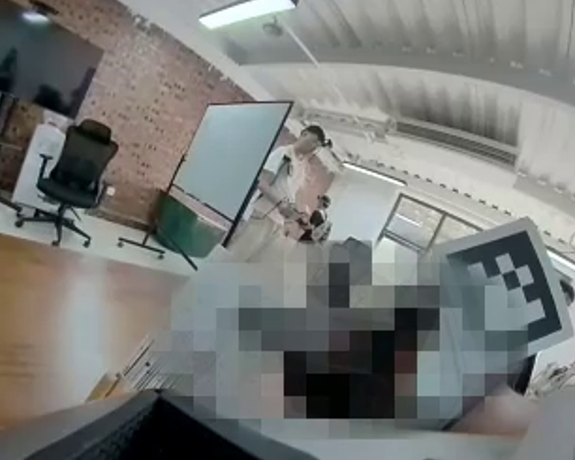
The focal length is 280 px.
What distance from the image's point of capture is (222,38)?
3476 millimetres

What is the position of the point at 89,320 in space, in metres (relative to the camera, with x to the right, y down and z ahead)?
(-0.264, 0.129, 0.313)

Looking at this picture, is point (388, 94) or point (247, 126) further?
point (388, 94)

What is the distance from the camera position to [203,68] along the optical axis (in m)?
3.433

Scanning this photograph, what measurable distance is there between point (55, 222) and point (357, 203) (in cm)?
572.7

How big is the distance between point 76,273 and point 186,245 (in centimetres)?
304.1

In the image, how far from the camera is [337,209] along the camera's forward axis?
21.313 feet

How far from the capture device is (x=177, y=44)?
3.022 meters

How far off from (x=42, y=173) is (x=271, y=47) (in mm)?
3271

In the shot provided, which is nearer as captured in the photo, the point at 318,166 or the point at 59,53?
the point at 59,53

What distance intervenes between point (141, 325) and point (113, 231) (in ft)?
9.865

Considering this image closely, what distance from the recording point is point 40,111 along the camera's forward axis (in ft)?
6.371

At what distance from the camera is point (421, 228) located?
6.044 m

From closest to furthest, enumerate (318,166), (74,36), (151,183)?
(74,36), (151,183), (318,166)

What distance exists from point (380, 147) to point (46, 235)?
5324mm

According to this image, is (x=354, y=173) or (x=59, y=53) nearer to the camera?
(x=59, y=53)

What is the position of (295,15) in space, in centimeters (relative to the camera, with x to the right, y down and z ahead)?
(25.4, -221.3, 274.5)

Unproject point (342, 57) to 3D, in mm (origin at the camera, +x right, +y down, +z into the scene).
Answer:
(701, -1827, 3015)

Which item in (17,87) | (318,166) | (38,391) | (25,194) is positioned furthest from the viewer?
(318,166)

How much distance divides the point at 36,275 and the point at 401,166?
6.240 meters

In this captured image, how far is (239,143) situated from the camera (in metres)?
2.109

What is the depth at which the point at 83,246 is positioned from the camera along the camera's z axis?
197.7 cm

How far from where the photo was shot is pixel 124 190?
3154mm
